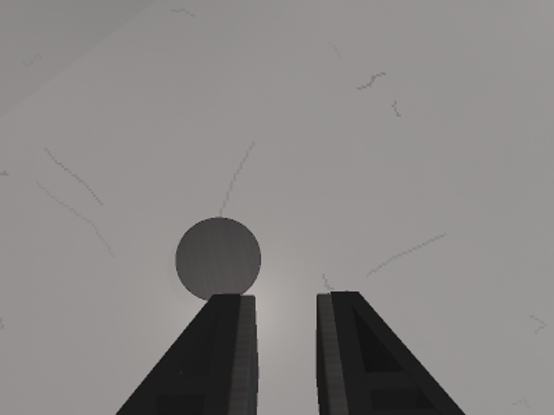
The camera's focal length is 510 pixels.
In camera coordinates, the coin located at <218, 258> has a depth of 5.3 inches.
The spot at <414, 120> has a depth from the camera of 5.9 inches.
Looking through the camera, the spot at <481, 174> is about 5.8 inches away.
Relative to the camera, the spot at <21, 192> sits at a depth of 5.4 inches.
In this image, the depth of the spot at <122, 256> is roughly 5.3 inches.
